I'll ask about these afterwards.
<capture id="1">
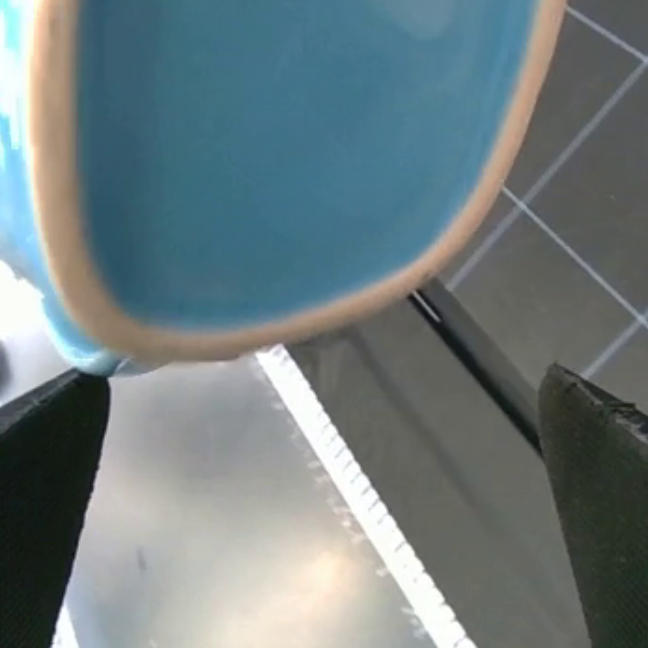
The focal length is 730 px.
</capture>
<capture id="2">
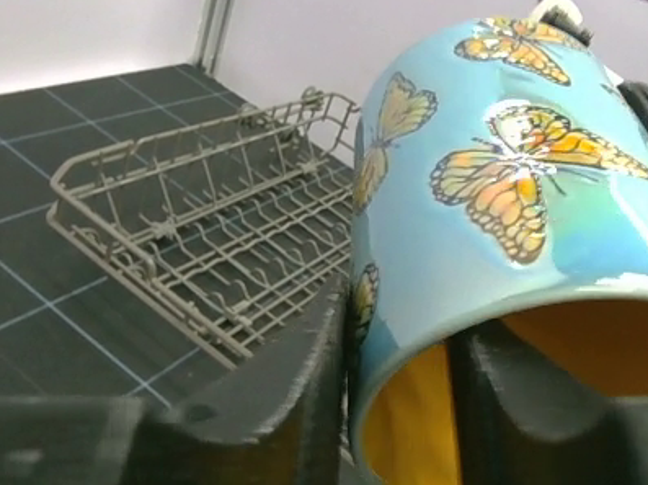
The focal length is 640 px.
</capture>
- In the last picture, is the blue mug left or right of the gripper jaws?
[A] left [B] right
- B
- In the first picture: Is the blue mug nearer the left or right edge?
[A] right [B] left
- B
